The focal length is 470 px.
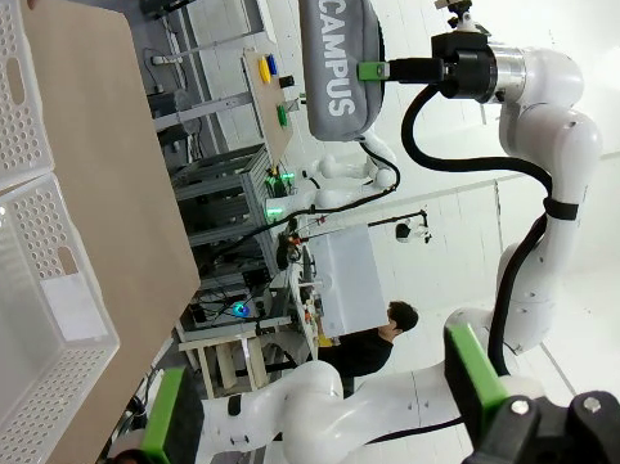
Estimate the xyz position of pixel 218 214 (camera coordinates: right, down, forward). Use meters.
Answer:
(-0.591, -0.115, 2.960)

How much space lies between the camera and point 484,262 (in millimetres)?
4393

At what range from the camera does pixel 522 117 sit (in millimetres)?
571

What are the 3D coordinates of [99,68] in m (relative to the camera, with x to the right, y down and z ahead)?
(-0.354, -0.275, 0.699)

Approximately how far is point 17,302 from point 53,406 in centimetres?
14.1

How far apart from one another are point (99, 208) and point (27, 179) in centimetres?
24.6

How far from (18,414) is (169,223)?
0.565 m

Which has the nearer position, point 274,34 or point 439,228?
point 274,34

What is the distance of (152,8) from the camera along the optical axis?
2931 millimetres

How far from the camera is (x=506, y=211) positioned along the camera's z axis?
4.171 m

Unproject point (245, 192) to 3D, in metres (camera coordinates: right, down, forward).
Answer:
(-0.379, -0.233, 2.701)

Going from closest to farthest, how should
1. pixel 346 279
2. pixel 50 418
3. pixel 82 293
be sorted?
pixel 50 418 → pixel 82 293 → pixel 346 279

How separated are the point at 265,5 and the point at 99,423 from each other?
3.494 m

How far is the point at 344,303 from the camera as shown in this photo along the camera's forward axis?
10.861 feet

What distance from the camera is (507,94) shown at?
562mm

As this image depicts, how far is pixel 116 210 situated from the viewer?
71.2 cm

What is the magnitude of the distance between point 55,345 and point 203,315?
3.196 meters

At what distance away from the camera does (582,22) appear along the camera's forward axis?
3.446m

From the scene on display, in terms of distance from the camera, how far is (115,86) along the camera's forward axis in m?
0.747

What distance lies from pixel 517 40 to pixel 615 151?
1526 millimetres

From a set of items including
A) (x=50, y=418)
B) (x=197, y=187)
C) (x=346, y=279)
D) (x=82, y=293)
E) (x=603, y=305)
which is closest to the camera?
(x=50, y=418)

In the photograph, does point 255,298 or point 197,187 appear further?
point 255,298
